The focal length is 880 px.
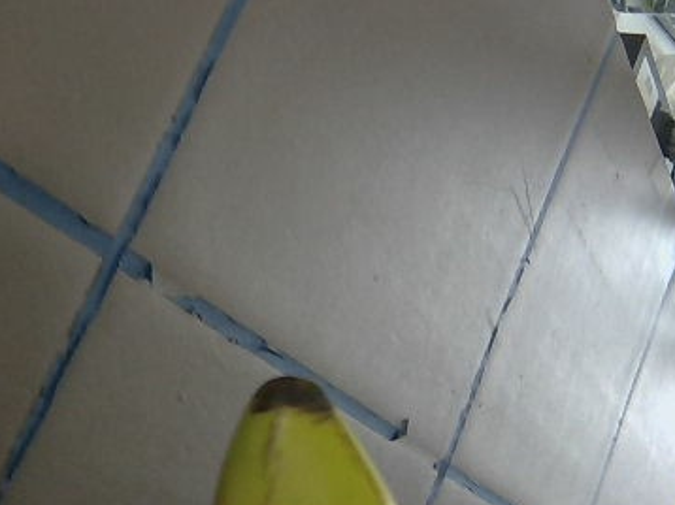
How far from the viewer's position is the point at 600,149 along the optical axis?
2.665 ft

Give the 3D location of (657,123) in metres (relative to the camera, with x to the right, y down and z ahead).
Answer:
(0.365, -0.150, 1.052)

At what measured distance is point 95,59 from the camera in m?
0.34

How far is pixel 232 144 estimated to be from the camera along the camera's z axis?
416 mm

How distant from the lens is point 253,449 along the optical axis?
15.6 cm

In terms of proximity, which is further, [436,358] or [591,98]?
[591,98]

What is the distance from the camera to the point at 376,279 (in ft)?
1.80

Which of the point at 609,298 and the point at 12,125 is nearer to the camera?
the point at 12,125

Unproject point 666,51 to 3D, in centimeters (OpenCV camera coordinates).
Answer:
(41.3, -25.5, 115.0)

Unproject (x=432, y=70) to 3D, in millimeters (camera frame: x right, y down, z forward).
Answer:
(59, -113, 549)

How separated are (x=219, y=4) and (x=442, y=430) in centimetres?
39.4

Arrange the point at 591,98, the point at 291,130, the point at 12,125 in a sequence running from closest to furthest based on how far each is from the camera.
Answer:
1. the point at 12,125
2. the point at 291,130
3. the point at 591,98

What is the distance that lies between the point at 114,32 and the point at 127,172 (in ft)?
0.19

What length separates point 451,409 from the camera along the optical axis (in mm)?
675

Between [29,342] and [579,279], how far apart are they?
0.60 metres

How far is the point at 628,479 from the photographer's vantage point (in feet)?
3.66

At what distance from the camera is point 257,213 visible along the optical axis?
0.44m

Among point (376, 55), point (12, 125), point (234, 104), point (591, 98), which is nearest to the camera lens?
point (12, 125)

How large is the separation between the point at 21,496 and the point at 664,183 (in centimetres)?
81.5

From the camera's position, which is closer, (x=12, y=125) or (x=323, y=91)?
(x=12, y=125)

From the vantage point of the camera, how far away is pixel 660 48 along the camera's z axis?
113.6 cm

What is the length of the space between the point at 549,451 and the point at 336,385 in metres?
0.40

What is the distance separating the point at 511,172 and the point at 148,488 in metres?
0.38
